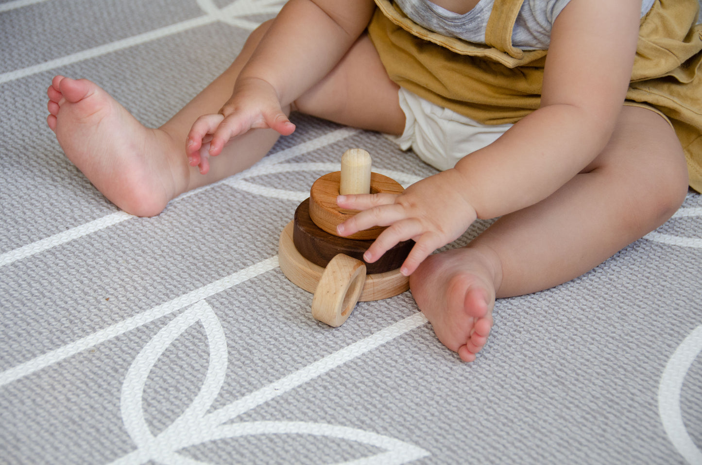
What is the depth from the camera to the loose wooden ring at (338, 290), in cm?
116.8
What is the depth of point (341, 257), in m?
1.194
